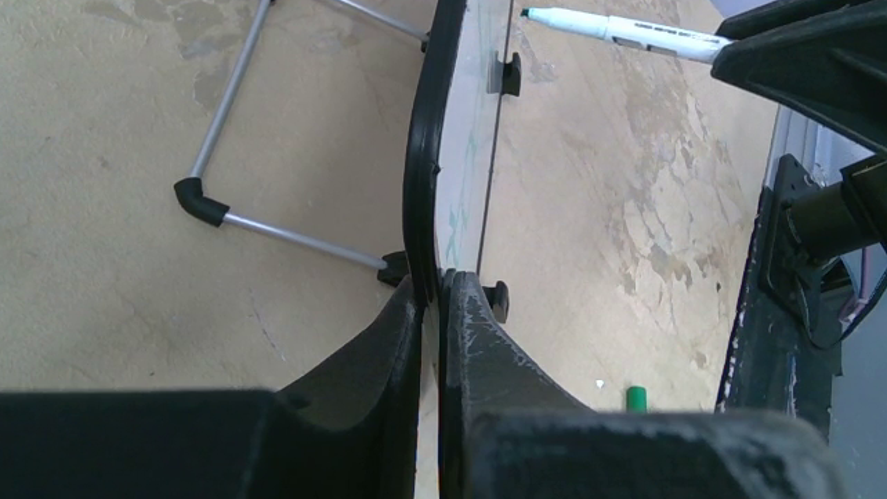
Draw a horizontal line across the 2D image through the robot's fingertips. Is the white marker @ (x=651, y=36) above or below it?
The white marker @ (x=651, y=36) appears above the robot's fingertips in the 2D image.
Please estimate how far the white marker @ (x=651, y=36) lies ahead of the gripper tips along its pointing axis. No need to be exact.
The white marker @ (x=651, y=36): 10 centimetres.
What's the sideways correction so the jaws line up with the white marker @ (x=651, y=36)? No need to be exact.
7 centimetres right, approximately.
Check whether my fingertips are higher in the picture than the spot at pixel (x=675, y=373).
Yes.
